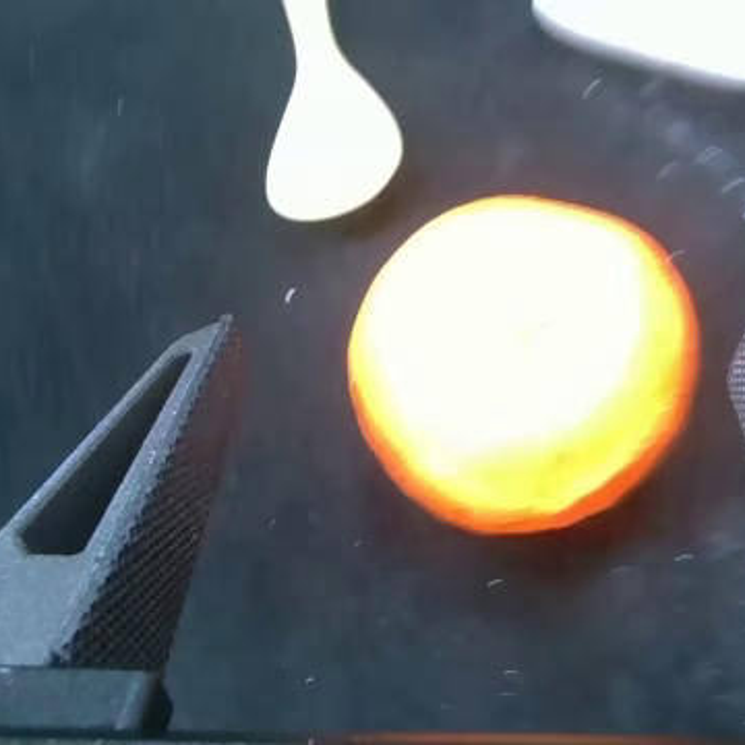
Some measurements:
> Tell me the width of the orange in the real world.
7.1 centimetres
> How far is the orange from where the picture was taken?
13.0 centimetres
